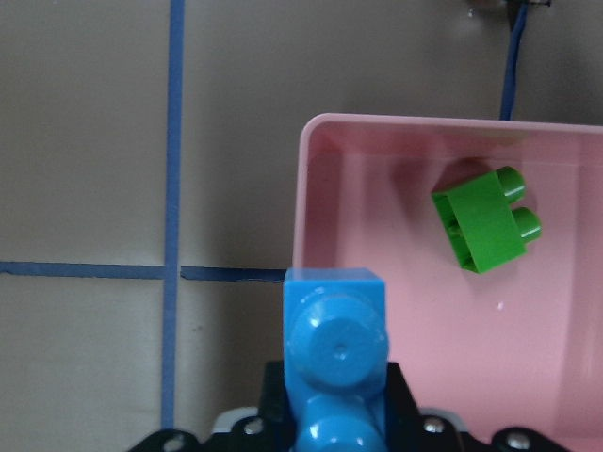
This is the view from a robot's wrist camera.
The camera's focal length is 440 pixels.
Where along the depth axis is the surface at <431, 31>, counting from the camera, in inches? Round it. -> Depth: 12 inches.
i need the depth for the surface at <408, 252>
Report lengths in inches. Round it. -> Approximately 13 inches.
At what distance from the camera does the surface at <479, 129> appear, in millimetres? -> About 234 millimetres.
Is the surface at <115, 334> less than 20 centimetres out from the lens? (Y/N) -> N
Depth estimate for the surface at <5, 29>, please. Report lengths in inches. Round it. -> That's 12 inches.
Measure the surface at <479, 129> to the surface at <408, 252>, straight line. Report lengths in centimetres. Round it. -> It's about 11 centimetres.
